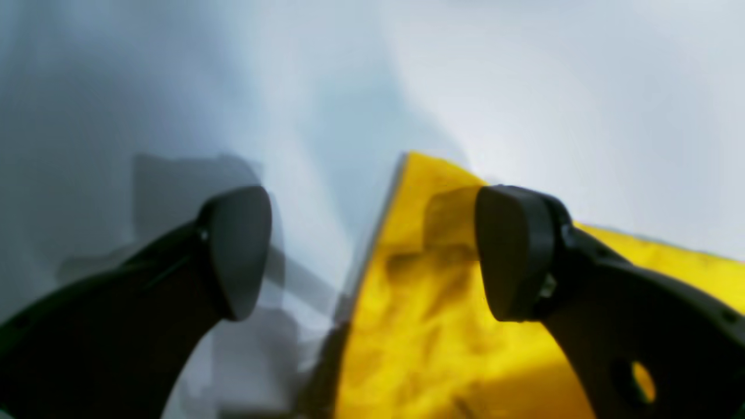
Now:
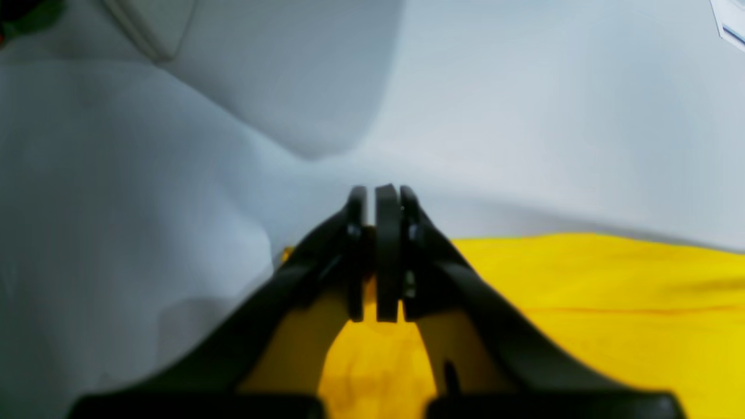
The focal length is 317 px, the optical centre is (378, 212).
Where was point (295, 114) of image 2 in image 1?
out of view
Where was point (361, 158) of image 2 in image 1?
[542, 23]
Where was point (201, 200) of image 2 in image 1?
[220, 59]
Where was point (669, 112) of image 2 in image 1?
out of view
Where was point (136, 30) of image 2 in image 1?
out of view
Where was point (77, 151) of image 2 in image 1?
out of view
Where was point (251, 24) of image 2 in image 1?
out of view
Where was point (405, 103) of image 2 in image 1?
out of view
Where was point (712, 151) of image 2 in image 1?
out of view
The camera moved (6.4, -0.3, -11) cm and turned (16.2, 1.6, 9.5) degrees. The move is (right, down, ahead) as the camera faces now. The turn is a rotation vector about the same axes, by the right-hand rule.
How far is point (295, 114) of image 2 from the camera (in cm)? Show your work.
Same point in image 1: out of view, so can't triangulate
Estimated depth ≈ 25.8 cm
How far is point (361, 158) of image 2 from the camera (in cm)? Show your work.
Same point in image 1: (542, 23)
Lens distortion: small
Without the rotation = (542, 23) rotated by (-16.2, -1.6, -9.5) degrees = (490, 111)
Disparity in x = 490 − 361 = 129 px
Pixels from centre = 490 − 378 = 112 px
Depth = (focal length × move right − pixels from centre × move ahead) / disparity = (317 × 6.4 − 112 × (-11)) / 129 = (2028.8 − (-1232)) / 129 = 3260.8 / 129 = 25.3 cm
